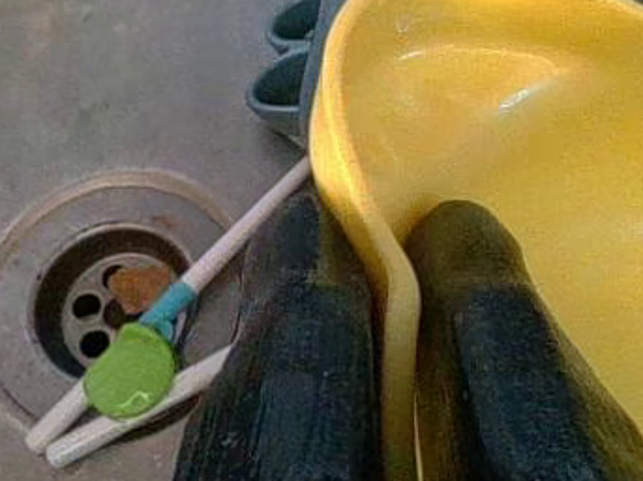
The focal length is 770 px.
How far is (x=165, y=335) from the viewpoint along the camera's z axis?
22.8cm

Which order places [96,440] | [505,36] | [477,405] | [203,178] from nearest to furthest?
[477,405] < [505,36] < [96,440] < [203,178]

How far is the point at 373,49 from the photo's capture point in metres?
0.102

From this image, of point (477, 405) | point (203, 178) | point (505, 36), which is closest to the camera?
point (477, 405)

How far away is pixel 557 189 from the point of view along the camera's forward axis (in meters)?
0.125

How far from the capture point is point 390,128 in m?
0.108

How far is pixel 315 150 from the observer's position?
0.292 feet

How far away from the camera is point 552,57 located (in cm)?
11.3

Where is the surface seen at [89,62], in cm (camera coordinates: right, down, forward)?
(-8.2, -6.3, 26.3)

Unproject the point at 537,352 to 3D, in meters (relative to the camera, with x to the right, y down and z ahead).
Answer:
(0.019, 0.010, 0.066)

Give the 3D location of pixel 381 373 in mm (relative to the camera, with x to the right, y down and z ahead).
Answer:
(6, 13, 73)

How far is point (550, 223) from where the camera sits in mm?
127

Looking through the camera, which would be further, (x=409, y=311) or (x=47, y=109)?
(x=47, y=109)

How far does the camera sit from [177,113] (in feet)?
0.839

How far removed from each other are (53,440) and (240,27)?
5.79 inches

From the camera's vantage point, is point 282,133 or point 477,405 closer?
point 477,405

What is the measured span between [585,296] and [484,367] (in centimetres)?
7.1

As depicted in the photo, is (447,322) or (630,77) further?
(630,77)

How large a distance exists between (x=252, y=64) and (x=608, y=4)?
0.558 ft

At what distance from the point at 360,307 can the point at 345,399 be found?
1.2 cm

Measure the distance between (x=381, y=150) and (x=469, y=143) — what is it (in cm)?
1.7

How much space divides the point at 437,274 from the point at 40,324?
19.0cm

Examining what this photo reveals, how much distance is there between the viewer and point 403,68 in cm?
10.8
